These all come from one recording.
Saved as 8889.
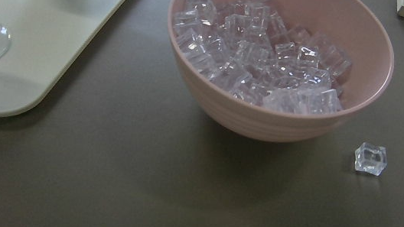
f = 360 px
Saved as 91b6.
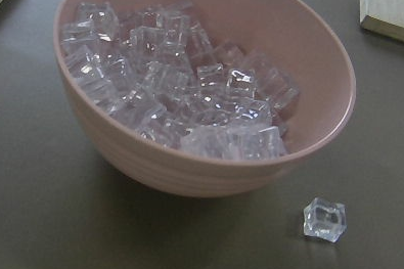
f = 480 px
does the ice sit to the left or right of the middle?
Right.
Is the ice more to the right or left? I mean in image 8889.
Right.
